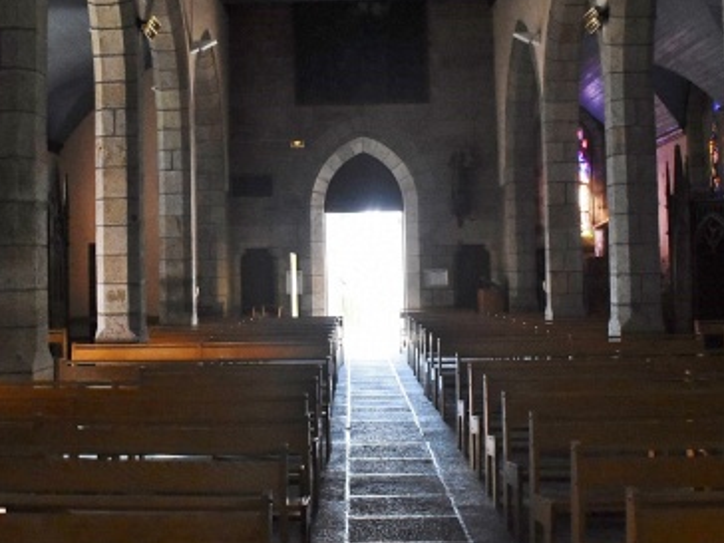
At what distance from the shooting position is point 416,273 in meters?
19.2

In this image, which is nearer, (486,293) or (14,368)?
(14,368)

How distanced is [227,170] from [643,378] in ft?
43.4

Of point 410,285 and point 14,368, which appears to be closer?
point 14,368

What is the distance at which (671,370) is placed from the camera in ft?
22.7

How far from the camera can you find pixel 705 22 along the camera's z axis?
15.6 m

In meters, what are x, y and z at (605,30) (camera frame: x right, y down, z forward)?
(2.48, -2.45, 10.82)

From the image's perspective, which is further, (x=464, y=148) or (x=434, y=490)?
(x=464, y=148)

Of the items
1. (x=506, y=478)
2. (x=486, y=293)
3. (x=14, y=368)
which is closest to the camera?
(x=506, y=478)

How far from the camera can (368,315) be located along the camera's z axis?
75.6 ft

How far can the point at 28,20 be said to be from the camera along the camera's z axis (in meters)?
6.89

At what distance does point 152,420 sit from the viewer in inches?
174

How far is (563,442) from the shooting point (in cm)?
444

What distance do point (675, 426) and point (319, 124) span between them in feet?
50.8

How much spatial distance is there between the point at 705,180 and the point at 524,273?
498cm

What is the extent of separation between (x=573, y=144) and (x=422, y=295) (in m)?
5.64

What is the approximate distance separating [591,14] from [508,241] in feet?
24.7

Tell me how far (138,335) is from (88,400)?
17.1 ft

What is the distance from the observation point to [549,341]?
8849 mm

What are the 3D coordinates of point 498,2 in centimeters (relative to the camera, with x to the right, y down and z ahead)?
(238, -470, 1850)

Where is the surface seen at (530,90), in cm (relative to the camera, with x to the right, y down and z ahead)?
(278, -300, 1762)

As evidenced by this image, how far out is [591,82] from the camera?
69.5ft

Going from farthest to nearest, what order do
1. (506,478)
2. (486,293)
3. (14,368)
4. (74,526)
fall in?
(486,293)
(14,368)
(506,478)
(74,526)
